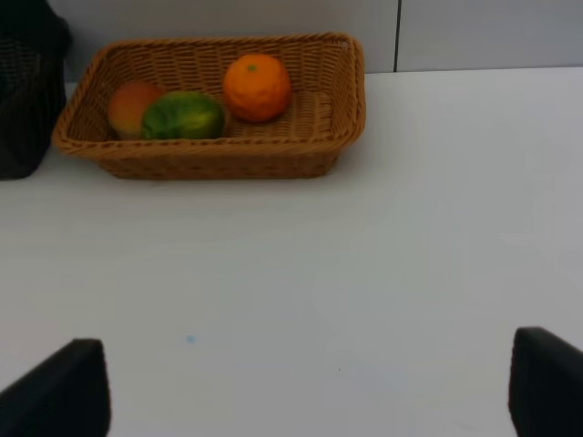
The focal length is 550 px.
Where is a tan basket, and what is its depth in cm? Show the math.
Pixel: (210, 155)
Opposite edges: (61, 115), (365, 103)
Apparent size = √((365 - 61)² + (115 - 103)²) = 304 px
Physical size ≈ 28.8 cm
Depth = focal length × physical size / apparent size = 550 × 28.8 / 304 = 52.1 cm
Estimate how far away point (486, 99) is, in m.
0.61
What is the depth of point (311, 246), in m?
0.49
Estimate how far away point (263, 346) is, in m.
0.43
